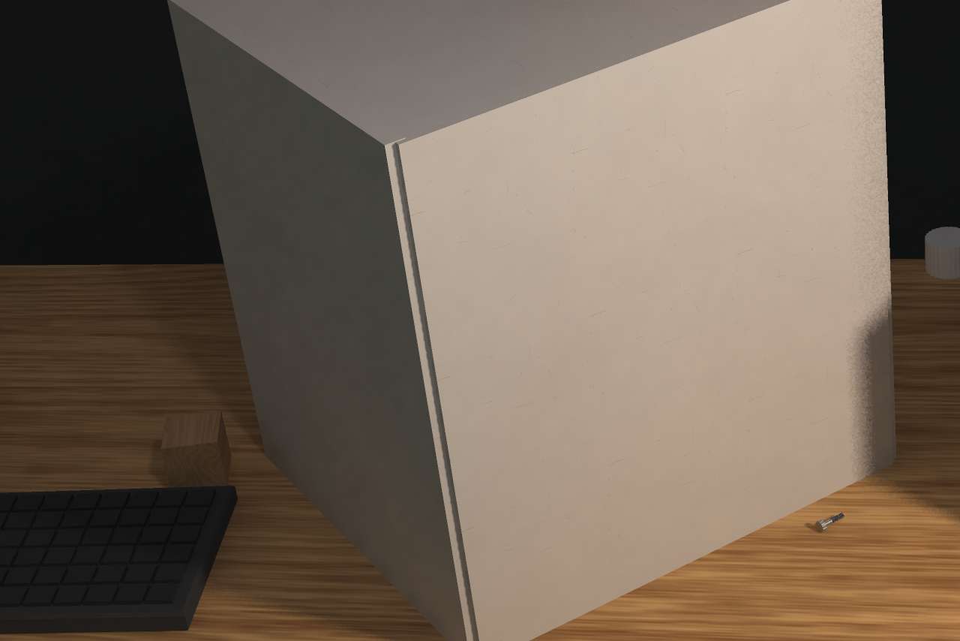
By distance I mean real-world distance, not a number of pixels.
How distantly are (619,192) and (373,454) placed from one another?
21.9 centimetres

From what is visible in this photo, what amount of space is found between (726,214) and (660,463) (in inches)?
5.89

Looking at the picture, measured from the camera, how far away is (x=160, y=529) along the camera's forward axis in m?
1.30

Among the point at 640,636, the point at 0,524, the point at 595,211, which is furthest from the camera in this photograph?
the point at 0,524

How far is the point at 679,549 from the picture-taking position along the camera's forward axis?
1224 mm

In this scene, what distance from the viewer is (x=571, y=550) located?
1.18 metres

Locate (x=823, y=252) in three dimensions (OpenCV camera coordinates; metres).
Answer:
(0.194, -0.038, 1.190)

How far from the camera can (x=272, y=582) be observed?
1267 mm

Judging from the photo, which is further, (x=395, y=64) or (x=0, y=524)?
(x=0, y=524)

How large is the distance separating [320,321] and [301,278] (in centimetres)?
2.7

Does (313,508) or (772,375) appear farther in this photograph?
(313,508)

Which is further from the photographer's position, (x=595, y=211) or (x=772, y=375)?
(x=772, y=375)

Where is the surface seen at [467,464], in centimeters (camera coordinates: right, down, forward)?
(-0.7, 7.6, 111.5)

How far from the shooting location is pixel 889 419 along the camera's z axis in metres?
1.27

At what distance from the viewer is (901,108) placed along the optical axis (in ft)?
5.67

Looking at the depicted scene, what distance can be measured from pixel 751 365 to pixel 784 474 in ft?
0.28

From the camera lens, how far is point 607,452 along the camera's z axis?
1164mm

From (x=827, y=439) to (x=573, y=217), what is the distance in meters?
0.26

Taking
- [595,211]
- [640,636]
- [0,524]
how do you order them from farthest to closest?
[0,524] > [640,636] > [595,211]

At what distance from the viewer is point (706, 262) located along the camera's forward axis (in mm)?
1147

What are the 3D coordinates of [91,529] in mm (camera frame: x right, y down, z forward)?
(-242, 130, 1310)

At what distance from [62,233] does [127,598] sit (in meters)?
0.79

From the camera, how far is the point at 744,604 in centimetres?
119.3
